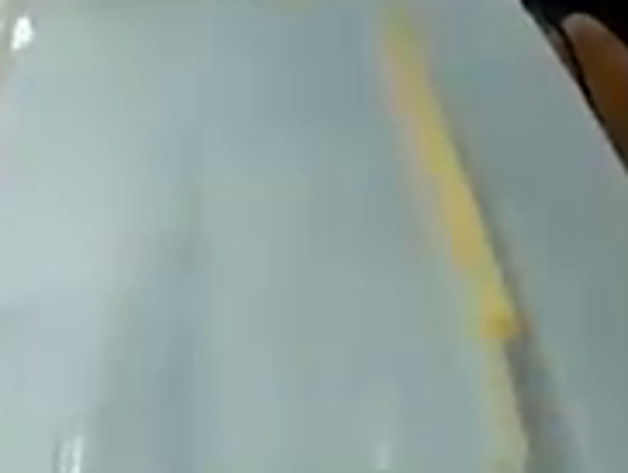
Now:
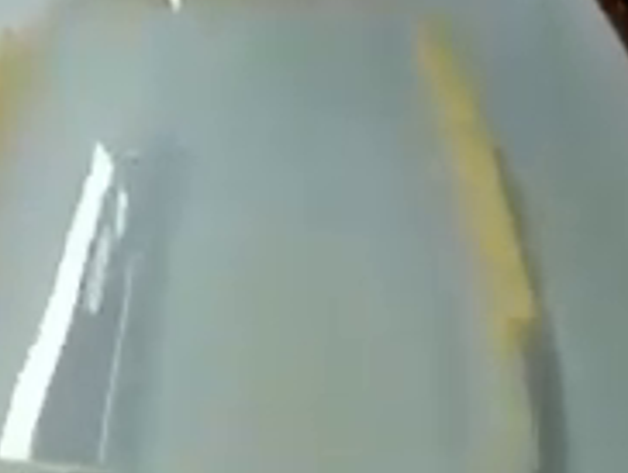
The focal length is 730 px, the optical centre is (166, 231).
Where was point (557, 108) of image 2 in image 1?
[572, 297]
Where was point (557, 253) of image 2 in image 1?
out of view
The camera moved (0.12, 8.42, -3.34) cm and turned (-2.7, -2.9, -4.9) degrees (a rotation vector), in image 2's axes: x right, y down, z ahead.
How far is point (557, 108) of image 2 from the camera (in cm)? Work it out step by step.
Same point in image 1: (572, 297)
Lens distortion: too large to triangulate
Depth ~ 29.0 cm
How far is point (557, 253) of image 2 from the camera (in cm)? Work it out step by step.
Same point in image 1: out of view, so can't triangulate
Depth ~ 23.9 cm
